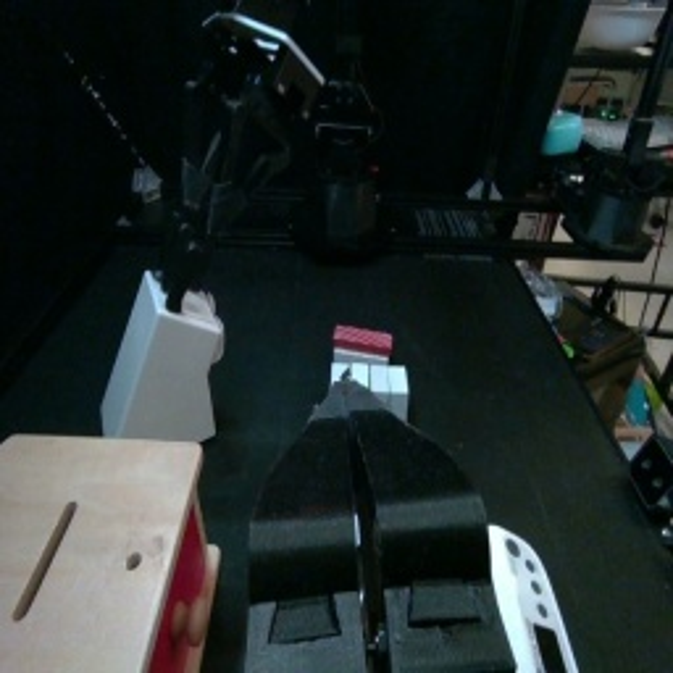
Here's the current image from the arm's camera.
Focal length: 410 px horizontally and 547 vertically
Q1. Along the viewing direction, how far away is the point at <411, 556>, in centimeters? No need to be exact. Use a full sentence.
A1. The point at <411, 556> is at a depth of 7 cm.

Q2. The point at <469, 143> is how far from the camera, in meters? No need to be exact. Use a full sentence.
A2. The point at <469, 143> lies at roughly 0.92 m from the camera.

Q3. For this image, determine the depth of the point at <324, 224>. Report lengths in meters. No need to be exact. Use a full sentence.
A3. The z-distance from the camera to the point at <324, 224> is 0.74 m.

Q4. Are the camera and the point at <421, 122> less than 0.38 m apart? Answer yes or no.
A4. No

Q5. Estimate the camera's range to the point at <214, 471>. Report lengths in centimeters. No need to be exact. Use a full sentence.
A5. In this image, the depth of the point at <214, 471> is roughly 42 cm.

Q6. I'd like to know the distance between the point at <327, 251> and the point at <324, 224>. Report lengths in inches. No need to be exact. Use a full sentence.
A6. The point at <327, 251> and the point at <324, 224> sit about 2 in from each other.

